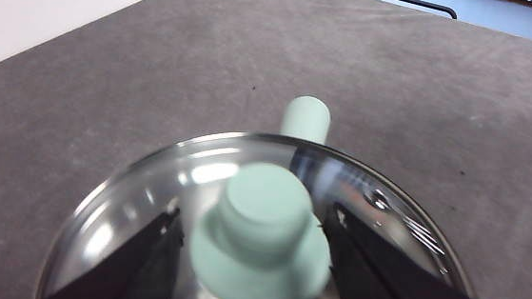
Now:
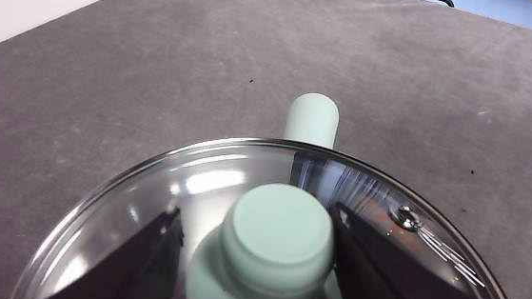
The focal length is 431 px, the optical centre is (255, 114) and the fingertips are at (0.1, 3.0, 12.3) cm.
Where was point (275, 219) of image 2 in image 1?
[260, 191]
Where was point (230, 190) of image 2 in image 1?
[229, 178]
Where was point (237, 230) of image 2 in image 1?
[231, 200]
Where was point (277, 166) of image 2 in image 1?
[269, 157]
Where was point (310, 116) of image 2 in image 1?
[303, 116]
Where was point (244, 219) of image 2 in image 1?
[237, 191]
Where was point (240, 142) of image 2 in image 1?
[238, 137]
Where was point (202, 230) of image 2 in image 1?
[204, 212]
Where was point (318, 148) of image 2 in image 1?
[305, 141]
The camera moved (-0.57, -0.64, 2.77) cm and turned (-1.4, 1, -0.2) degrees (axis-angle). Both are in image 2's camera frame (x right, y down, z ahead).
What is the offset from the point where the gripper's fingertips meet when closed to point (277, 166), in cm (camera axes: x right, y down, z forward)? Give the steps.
Match in image 1: (269, 157)
Lens distortion: small
Corrected for the turn = (269, 157) rotated by (1.4, -1, 0.2) degrees = (261, 146)
Parallax in y = 146 - 166 = -20 px
Pixels from centre = 146 - 114 = 32 px
Depth = (focal length × move down - pixels from centre × move ahead) / parallax = (431 × (-0.64) - 32 × 2.77) / (-20) = (-275.84 - 88.64) / (-20) = -364.48 / (-20) = 18.2 cm
Right of the camera = (x - centre x) × depth / focal length = (277 - 255) × 18.2 / 431 = 0.9 cm
Down from the camera = (y - centre y) × depth / focal length = (166 - 114) × 18.2 / 431 = 2.2 cm
Offset = (right, down, depth) - fingertips = (0.9, 2.2, 18.2) - (0.1, 3.0, 12.3) = (0.8, -0.8, 5.9) cm
Between the fingers? no
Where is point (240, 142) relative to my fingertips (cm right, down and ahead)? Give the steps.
Match in image 1: (238, 137)
Lens distortion: small
Corrected for the turn = (238, 137) rotated by (1.4, -1, 0.2) degrees = (230, 126)
Parallax in y = 126 - 142 = -16 px
Pixels from centre = 126 - 114 = 12 px
Depth = (focal length × move down - pixels from centre × move ahead) / parallax = (431 × (-0.64) - 12 × 2.77) / (-16) = (-275.84 - 33.24) / (-16) = -309.08 / (-16) = 19.3 cm
Right of the camera = (x - centre x) × depth / focal length = (240 - 255) × 19.3 / 431 = -0.7 cm
Down from the camera = (y - centre y) × depth / focal length = (142 - 114) × 19.3 / 431 = 1.3 cm
Offset = (right, down, depth) - fingertips = (-0.7, 1.3, 19.3) - (0.1, 3.0, 12.3) = (-0.8, -1.7, 7.0) cm
Between the fingers? no
